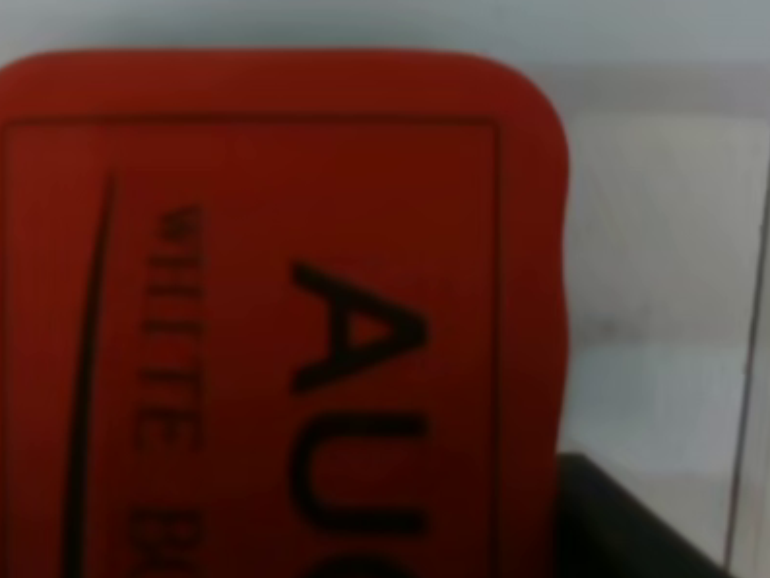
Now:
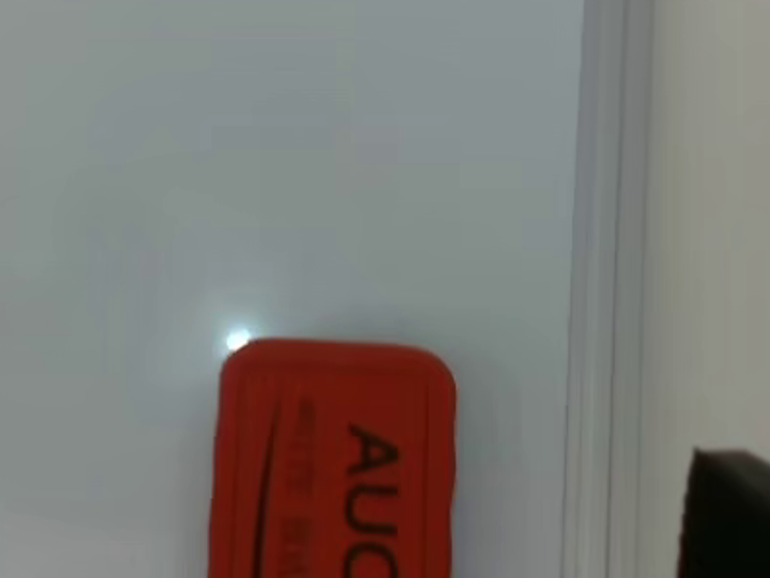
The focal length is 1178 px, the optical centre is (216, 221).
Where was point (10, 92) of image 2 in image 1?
out of view
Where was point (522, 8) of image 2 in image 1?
out of view
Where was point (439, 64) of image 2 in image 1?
out of view
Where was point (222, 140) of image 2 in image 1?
out of view
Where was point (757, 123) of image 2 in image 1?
out of view
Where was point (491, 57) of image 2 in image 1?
out of view
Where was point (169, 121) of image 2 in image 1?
out of view
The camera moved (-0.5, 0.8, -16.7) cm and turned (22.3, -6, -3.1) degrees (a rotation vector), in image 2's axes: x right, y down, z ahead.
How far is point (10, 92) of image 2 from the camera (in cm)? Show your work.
In image 1: out of view, so can't triangulate
Depth ≈ 31.9 cm
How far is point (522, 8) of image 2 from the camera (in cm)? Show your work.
In image 1: out of view, so can't triangulate
Depth ≈ 31.5 cm
